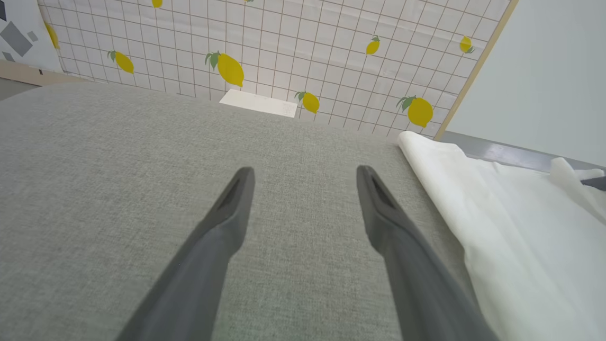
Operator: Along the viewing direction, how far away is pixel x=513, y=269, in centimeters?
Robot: 18.3 cm
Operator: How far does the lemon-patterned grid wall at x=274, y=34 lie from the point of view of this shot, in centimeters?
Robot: 66.8 cm
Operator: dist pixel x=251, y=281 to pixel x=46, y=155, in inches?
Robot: 7.3 in
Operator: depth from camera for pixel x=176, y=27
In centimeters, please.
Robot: 67.3 cm
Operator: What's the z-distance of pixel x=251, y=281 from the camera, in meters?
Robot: 0.142 m
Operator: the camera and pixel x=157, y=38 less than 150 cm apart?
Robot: Yes
